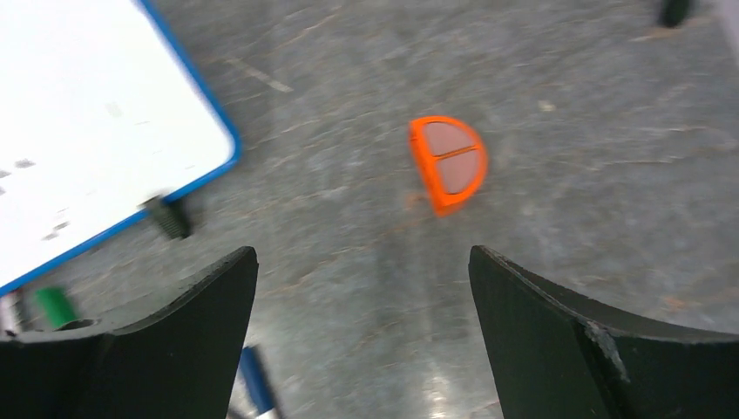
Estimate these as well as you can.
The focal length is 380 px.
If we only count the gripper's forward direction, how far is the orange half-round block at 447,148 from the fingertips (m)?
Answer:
approx. 0.106 meters
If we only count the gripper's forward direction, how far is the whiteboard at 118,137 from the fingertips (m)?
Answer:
approx. 0.102 meters
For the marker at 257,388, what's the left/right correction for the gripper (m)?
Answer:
left 0.069 meters
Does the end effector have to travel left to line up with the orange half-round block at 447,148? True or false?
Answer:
false
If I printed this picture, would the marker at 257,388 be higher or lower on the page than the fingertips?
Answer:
lower
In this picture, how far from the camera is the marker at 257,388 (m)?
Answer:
approx. 0.236 meters
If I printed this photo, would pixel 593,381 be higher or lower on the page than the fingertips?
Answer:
lower
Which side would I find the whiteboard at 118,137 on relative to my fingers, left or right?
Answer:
left
